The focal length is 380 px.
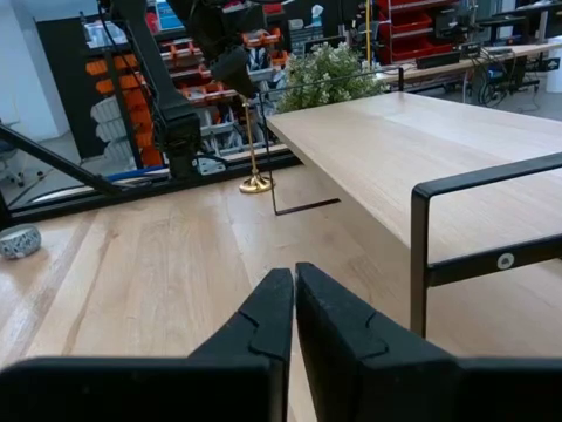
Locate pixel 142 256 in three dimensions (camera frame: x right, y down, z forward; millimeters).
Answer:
(-195, 63, 519)

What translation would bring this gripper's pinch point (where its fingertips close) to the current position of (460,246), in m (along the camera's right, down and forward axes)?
(0.075, -0.004, 0.061)

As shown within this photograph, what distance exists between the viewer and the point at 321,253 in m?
0.465

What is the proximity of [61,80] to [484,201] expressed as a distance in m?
4.231

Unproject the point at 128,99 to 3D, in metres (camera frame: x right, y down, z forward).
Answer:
(-1.094, -0.799, 2.644)

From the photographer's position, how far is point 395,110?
0.436m

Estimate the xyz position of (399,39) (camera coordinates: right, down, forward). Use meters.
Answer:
(1.553, -2.254, 5.096)

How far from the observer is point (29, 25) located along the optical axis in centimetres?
409.6

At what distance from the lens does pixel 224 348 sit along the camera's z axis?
5.9 cm

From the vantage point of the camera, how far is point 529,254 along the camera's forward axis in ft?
0.543

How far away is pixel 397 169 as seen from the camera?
0.869 ft

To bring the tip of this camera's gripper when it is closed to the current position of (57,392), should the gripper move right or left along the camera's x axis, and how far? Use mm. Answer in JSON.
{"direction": "left", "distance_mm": 24}

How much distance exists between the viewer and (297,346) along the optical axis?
0.325m

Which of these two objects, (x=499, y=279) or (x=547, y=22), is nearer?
(x=499, y=279)

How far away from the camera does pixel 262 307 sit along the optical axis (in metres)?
0.075

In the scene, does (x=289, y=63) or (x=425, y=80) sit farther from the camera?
(x=425, y=80)

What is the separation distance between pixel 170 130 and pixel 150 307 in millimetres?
389

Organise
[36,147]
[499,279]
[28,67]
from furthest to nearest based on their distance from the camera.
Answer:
[28,67] → [36,147] → [499,279]

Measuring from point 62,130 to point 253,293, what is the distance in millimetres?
5206

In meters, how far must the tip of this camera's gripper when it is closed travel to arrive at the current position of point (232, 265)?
0.364

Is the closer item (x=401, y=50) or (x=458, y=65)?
(x=458, y=65)

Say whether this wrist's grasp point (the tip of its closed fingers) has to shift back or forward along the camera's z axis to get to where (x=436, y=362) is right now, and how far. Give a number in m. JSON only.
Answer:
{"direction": "back", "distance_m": 0.071}

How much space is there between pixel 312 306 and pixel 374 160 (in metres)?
0.225

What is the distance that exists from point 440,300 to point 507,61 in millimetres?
2770

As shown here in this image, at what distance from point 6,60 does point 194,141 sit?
4.734 meters

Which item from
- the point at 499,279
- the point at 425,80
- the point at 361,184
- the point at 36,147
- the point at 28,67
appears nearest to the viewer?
the point at 361,184

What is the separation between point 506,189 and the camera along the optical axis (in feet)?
0.702
